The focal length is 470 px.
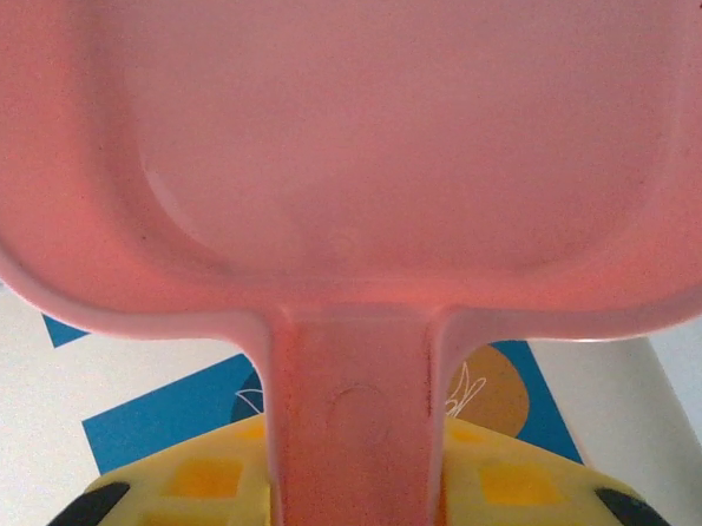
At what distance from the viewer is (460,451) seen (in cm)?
7.6

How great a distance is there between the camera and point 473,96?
3.69 inches

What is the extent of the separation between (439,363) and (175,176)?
68 millimetres

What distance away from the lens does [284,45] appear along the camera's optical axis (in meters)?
0.095

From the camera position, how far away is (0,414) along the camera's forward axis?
2.057 ft

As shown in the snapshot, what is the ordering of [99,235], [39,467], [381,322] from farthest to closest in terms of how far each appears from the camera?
[39,467] → [99,235] → [381,322]

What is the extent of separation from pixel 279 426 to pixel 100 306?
0.032 metres

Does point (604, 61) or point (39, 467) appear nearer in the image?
point (604, 61)

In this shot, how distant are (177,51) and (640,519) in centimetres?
11.3

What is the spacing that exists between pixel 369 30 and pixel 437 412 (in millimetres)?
74

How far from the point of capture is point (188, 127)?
0.319ft

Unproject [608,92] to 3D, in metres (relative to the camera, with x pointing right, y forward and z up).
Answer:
(0.051, 0.091, 0.034)

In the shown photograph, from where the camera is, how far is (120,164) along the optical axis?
9.7 centimetres

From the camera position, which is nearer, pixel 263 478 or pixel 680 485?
pixel 263 478

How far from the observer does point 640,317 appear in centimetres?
6.0

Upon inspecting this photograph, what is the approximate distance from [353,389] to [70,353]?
703mm

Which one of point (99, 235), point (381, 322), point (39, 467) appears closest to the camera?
point (381, 322)

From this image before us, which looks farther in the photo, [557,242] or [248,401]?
[248,401]

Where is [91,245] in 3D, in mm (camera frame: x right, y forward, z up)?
(-48, 87, 3)

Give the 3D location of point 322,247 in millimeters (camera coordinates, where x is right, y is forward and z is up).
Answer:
(-6, 97, 3)

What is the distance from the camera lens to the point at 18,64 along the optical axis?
83mm

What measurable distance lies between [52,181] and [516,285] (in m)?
0.090

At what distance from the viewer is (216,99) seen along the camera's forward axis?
0.097 m
